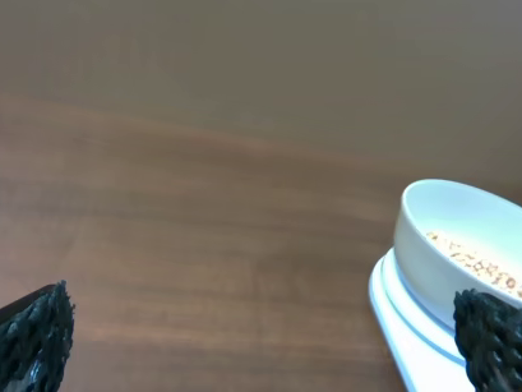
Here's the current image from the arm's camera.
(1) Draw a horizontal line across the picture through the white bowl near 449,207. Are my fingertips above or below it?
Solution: Below.
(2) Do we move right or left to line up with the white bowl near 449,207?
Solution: Right.
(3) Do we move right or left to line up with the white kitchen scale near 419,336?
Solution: Right.
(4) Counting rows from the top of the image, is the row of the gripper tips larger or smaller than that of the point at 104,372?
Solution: Smaller.
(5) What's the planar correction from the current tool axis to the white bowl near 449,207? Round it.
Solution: 18 centimeters right, then 15 centimeters down.
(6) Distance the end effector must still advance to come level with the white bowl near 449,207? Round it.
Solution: Approximately 28 centimeters.
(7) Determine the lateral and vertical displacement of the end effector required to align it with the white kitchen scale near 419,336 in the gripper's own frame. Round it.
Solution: 11 centimeters right, then 19 centimeters down.
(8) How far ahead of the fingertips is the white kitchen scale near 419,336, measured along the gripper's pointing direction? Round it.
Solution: Approximately 16 centimeters.
